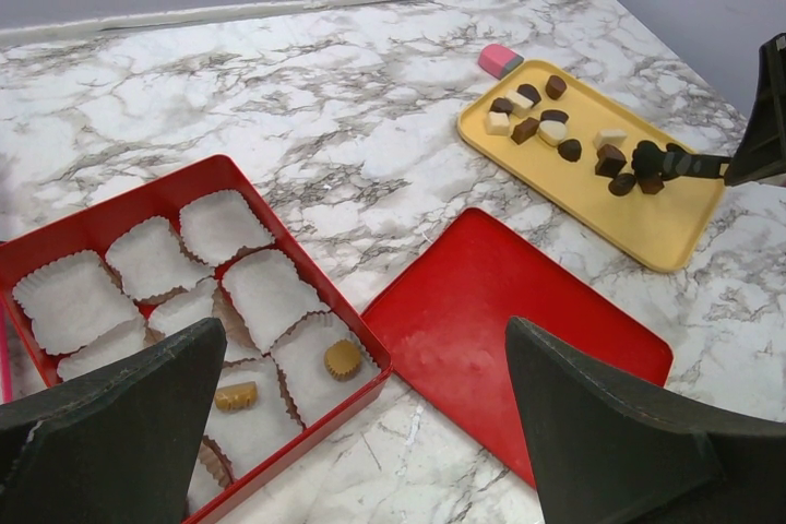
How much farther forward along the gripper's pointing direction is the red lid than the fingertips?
8.2 inches from the fingertips.
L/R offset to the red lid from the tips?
Maybe 4.0 inches to the right.
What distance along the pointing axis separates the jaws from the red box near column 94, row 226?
The red box near column 94, row 226: 7.7 inches.
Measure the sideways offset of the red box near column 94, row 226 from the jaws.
9.1 inches to the left or so.
